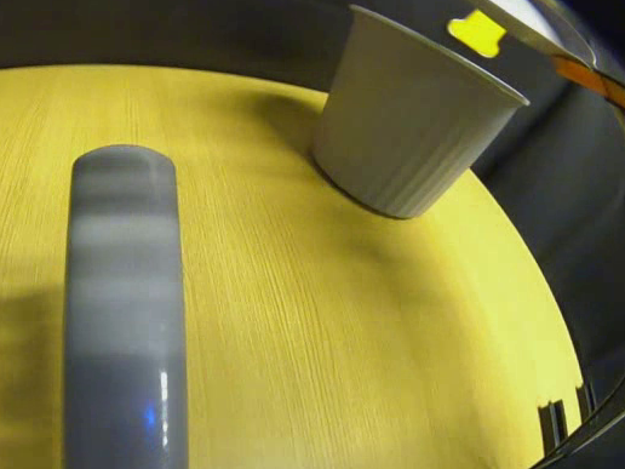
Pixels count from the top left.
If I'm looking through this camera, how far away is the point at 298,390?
Close to 10.7in.
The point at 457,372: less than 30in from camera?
yes
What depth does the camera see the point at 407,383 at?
That's 12.8in.
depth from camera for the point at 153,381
Roughly 3.6in.
